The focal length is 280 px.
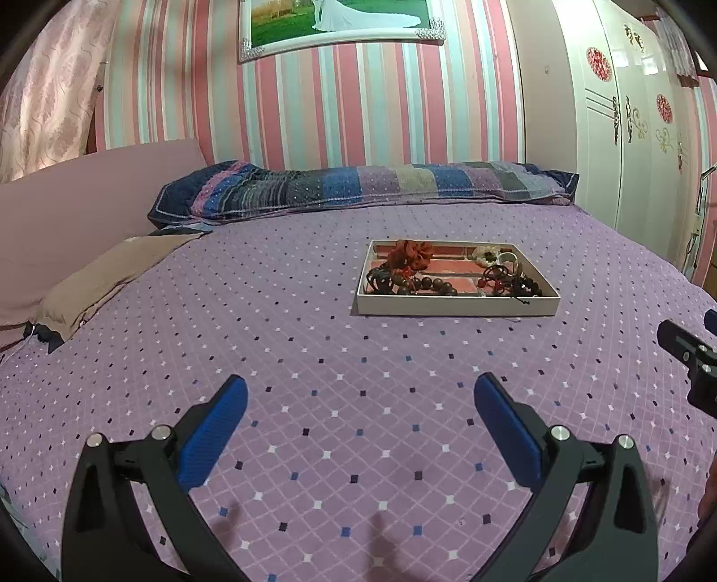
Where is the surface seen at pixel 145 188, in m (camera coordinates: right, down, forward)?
(-1.128, -0.558, 1.053)

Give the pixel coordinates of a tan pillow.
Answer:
(111,273)

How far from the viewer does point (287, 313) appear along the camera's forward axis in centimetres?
44.2

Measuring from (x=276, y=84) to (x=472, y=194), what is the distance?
1.425 m

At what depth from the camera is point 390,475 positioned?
7.63 inches

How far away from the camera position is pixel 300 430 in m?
0.242

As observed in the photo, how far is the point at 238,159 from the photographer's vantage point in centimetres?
162.3

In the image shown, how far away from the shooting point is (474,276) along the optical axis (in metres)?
0.505

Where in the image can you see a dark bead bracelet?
(424, 284)

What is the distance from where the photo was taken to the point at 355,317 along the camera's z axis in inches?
16.45

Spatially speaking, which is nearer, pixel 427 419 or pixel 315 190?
pixel 427 419

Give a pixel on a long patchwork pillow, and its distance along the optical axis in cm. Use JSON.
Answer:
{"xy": [359, 186], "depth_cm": 110.8}

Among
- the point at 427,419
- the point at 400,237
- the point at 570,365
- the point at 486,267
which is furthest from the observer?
the point at 400,237

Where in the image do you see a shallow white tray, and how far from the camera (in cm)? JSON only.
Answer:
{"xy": [457, 305], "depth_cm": 38.8}

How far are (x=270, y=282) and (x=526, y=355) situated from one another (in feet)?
1.570

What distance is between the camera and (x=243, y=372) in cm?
31.6

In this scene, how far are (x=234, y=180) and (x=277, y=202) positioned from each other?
44.6 cm

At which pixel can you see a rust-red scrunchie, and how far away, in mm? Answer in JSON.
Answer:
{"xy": [410, 254], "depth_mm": 526}

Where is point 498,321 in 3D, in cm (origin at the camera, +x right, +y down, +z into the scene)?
(20.7, 4.2, 37.5)

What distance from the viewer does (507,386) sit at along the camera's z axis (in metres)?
0.260

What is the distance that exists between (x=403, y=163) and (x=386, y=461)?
5.717 ft
